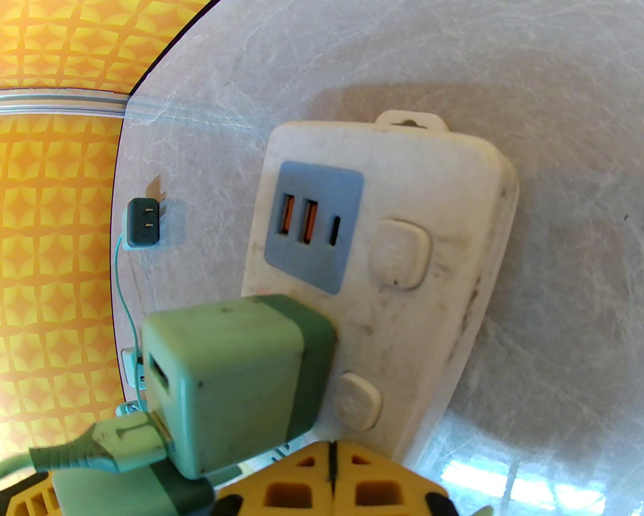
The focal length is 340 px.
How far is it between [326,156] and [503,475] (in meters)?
0.113

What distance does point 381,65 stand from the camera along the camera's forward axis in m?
0.108

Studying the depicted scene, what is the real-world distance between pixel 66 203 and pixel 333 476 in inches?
21.51

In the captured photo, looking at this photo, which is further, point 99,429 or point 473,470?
point 473,470

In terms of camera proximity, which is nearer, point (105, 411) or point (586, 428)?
point (586, 428)

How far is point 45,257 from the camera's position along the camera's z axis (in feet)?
1.240

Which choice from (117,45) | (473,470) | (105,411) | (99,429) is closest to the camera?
(99,429)

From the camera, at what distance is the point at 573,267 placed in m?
0.072

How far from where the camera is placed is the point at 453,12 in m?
0.084

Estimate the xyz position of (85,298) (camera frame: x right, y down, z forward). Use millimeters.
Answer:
(-385, 35, 437)

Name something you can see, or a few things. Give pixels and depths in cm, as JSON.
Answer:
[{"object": "marbled worktop", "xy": [553, 101], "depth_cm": 6.9}]

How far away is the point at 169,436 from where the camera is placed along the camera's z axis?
7.1cm

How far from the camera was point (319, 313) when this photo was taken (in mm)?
90

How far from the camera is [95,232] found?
1.451 feet

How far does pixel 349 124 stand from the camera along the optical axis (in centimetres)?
8.1

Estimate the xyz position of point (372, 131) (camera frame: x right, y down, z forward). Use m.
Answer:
(0.011, -0.035, 0.076)

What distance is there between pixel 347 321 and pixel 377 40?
0.109m

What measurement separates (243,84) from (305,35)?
2.05 inches
